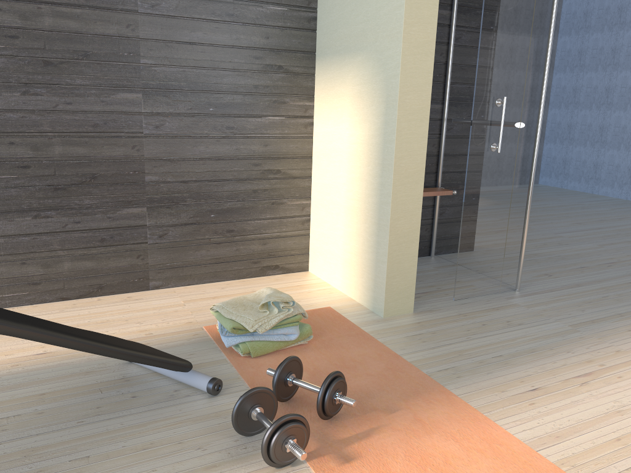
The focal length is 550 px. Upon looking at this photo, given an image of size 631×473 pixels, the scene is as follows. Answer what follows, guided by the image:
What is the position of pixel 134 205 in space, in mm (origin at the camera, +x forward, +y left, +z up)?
(3041, 1010, 173)

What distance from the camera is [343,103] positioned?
3085mm

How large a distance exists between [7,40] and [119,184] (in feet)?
2.78

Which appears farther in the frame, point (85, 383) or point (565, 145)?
point (565, 145)

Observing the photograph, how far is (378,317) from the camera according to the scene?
2908mm

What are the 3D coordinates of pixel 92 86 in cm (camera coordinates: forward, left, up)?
(281, 115, 77)

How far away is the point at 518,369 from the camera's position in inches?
93.7

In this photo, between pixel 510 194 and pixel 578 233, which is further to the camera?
pixel 578 233

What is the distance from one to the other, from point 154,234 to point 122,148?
51cm

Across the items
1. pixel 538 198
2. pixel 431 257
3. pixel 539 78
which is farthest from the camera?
pixel 538 198

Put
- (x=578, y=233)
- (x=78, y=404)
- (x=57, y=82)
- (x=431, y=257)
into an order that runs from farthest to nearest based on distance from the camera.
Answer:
(x=578, y=233) → (x=431, y=257) → (x=57, y=82) → (x=78, y=404)

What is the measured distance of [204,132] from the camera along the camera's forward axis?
3.12m

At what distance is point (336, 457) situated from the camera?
1745mm

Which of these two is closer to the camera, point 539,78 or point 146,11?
point 146,11

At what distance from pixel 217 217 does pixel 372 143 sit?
3.43 ft

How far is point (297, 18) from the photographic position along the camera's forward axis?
10.6ft

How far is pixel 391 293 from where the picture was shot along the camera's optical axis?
2893 mm

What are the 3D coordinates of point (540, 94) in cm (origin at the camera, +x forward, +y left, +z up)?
(310, -128, 80)

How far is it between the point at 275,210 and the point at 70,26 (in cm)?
149

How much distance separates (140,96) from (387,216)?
4.78ft

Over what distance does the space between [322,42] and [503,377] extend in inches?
83.4

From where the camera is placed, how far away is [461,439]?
6.12ft

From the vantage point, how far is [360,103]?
2.93 meters
